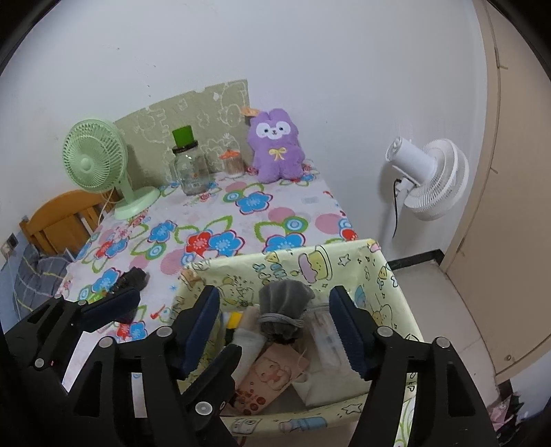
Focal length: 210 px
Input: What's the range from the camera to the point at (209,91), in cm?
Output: 49.7 centimeters
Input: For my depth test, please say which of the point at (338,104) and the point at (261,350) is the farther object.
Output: the point at (338,104)
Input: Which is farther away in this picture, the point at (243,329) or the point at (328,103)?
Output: the point at (328,103)
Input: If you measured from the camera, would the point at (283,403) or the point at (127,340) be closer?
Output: the point at (283,403)
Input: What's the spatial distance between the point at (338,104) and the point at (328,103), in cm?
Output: 3.3 centimeters
